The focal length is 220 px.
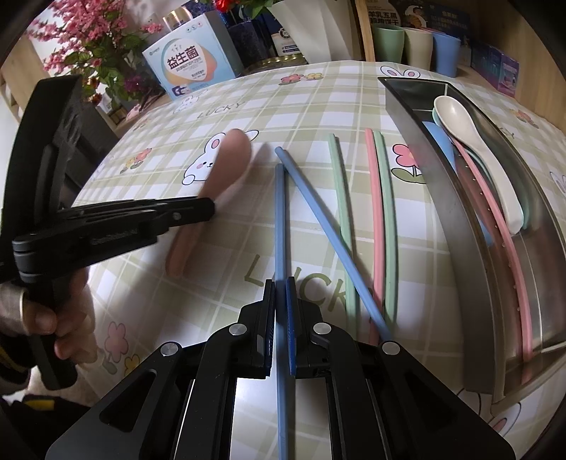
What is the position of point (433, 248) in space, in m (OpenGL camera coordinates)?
(0.099, -0.009, -0.115)

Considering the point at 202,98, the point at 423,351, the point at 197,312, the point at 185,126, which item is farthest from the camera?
the point at 202,98

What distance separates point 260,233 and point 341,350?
0.351 feet

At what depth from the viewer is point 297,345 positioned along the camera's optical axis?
2.85 inches

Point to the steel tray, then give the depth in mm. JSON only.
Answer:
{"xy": [458, 218], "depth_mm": 89}

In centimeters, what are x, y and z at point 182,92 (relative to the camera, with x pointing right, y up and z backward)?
(-31.8, 46.6, -55.4)

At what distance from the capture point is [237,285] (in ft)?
0.46

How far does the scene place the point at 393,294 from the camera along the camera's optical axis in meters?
0.11

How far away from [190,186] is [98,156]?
74.2 centimetres

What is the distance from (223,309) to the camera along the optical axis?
13.5 cm

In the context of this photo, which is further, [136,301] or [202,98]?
[202,98]

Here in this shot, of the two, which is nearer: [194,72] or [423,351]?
[423,351]

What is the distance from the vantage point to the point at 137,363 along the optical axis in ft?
0.42

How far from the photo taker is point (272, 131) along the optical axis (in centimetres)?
22.8

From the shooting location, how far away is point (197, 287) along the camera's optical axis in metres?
0.15

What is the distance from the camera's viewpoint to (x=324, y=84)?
27.2 cm

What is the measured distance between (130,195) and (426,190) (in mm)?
350
